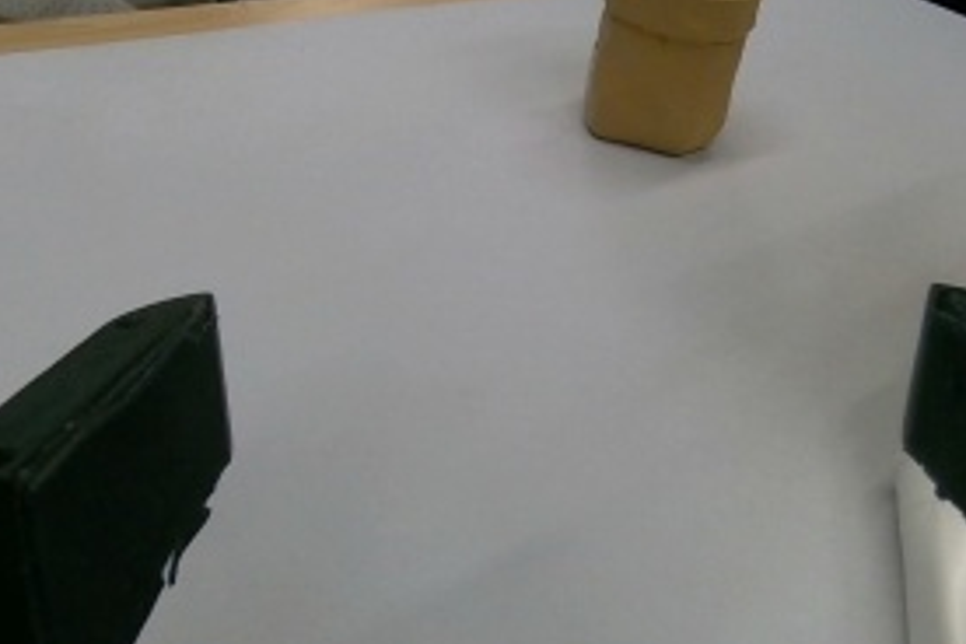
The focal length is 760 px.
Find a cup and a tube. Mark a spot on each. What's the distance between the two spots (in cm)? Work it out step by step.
Cup: at (666, 50), depth ≈ 32.0 cm
Tube: at (953, 628), depth ≈ 16.9 cm
Offset across the image ≈ 17.6 cm
Depth offset = 32.0 - 16.9 = 15.1 cm
Straight-line distance = √(offset across the image² + depth offset²) = √(17.6² + 15.1²) = 23.2 cm
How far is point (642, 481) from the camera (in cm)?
20.8
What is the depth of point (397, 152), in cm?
33.2
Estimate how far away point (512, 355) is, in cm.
24.1
